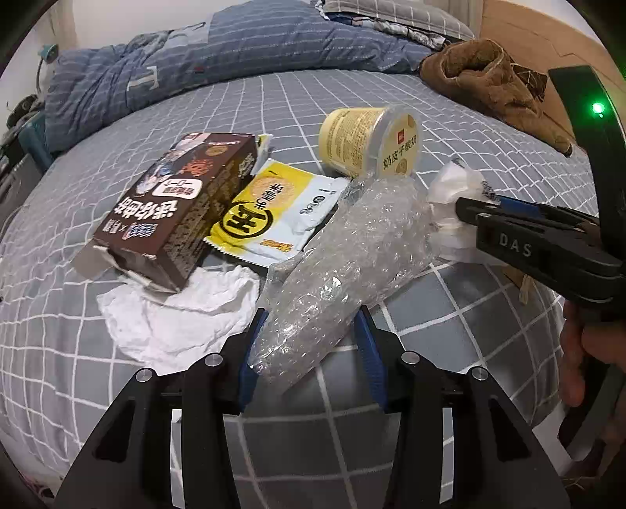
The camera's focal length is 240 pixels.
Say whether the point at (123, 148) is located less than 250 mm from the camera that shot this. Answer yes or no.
no
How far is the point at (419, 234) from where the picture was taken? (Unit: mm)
130 mm
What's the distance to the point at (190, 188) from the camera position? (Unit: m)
0.151 m
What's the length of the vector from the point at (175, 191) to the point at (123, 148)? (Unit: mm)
400 mm
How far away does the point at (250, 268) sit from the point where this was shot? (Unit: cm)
16.7 cm
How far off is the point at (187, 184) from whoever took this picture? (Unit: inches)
6.0 in
